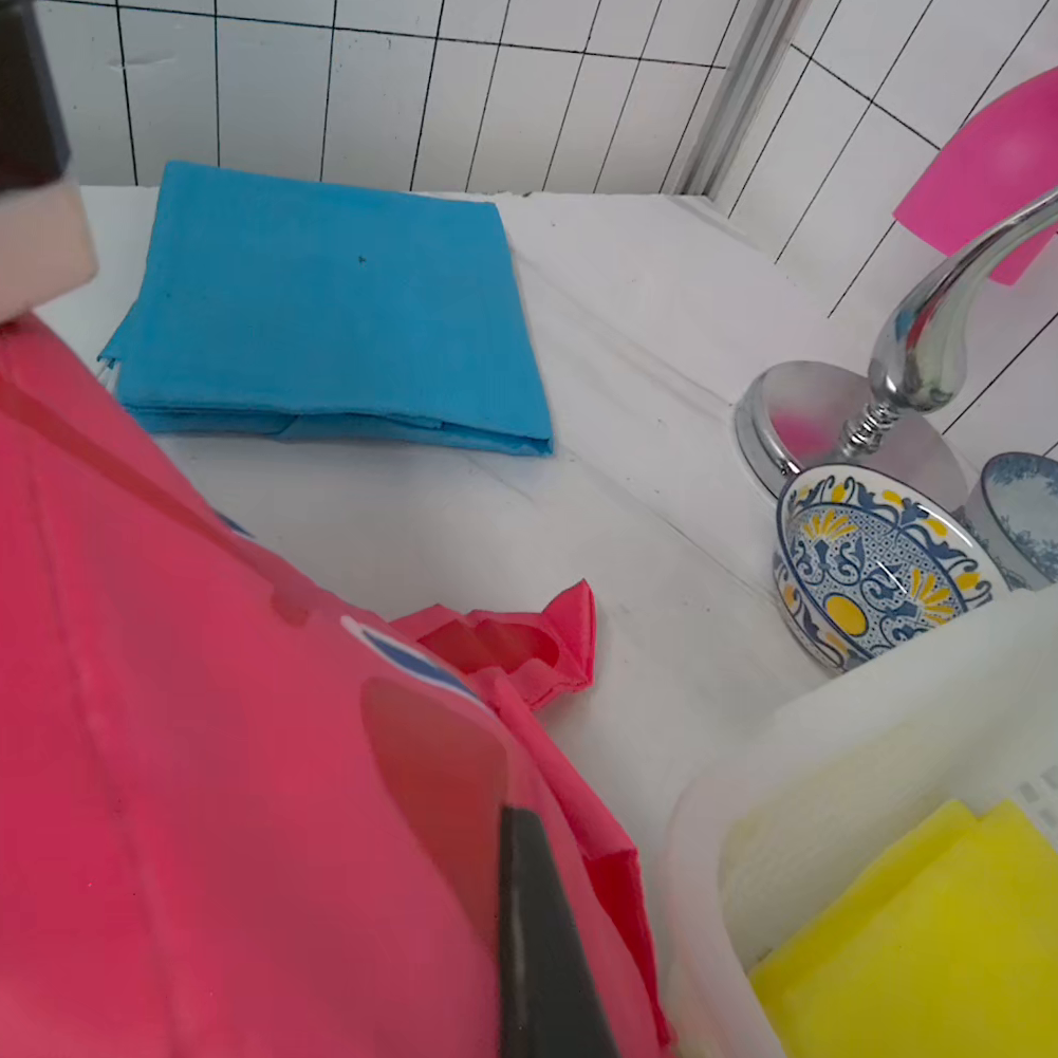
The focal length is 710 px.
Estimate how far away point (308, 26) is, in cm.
51.6
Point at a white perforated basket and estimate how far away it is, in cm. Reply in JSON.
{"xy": [1056, 704], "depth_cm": 30.0}
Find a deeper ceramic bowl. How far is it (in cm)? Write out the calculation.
Location: (880, 568)
Opposite edges: (778, 593), (945, 513)
Size in pixels = √((945 − 778)² + (593 − 513)²) = 185 px
Real size ≈ 10.0 cm
Depth = focal length × real size / size in pixels = 710 × 10.0 / 185 = 38.4 cm
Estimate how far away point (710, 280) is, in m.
0.616
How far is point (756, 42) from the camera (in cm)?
65.4
